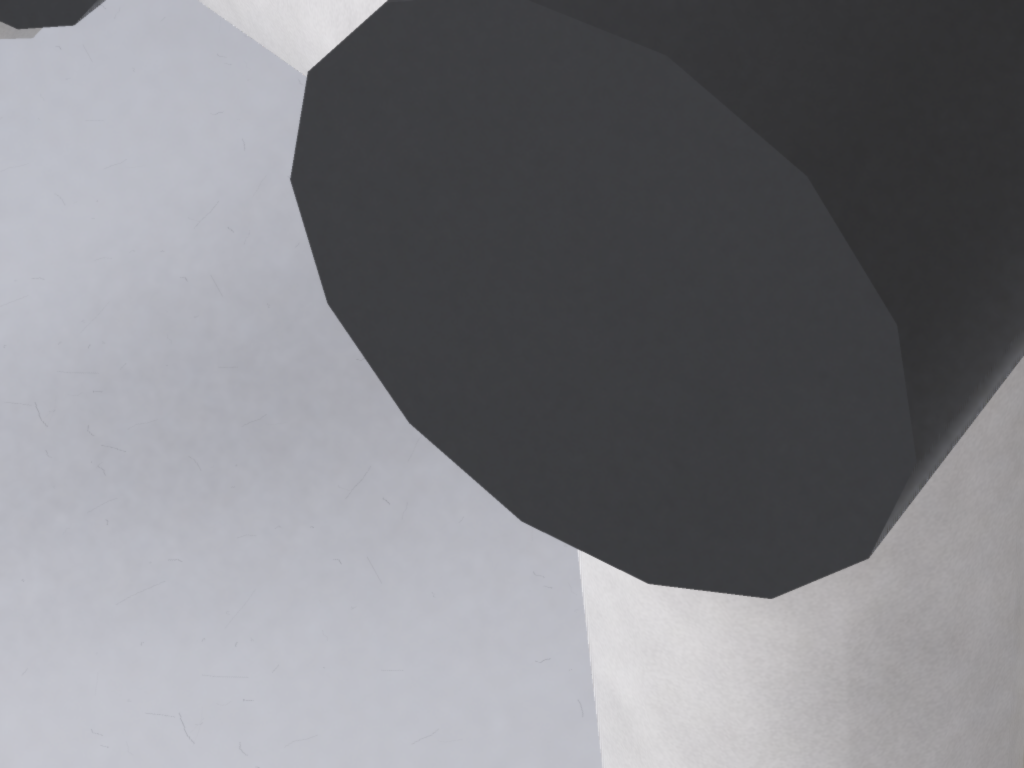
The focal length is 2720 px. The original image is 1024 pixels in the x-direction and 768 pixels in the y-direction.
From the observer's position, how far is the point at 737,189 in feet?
1.138

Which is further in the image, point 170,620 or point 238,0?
point 170,620

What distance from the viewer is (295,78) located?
3.752 feet

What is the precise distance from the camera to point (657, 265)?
365mm

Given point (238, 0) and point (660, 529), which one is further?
point (238, 0)

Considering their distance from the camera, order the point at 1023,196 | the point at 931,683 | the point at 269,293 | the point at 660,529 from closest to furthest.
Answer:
the point at 1023,196 < the point at 660,529 < the point at 931,683 < the point at 269,293

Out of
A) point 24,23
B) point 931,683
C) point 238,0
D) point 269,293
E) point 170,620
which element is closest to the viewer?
point 931,683

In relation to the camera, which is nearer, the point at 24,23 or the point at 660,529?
the point at 660,529

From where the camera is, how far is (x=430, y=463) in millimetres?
985

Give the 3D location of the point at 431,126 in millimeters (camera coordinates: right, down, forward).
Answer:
(-11, -35, 374)

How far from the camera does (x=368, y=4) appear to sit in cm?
45.7

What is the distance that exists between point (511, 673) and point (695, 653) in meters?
0.473

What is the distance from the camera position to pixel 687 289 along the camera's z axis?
36.4cm

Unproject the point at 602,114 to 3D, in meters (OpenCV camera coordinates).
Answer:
(0.012, -0.035, 0.353)

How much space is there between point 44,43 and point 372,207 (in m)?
0.800

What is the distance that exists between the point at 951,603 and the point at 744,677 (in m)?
0.036

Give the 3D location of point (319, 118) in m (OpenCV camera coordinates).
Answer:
(-0.027, -0.038, 0.388)

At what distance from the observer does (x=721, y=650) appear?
44.1cm

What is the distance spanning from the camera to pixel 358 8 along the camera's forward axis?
0.461 meters

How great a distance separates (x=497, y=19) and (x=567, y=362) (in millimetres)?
58

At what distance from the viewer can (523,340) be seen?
0.392 meters

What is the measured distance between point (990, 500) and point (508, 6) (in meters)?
0.130

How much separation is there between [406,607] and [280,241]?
0.646 feet
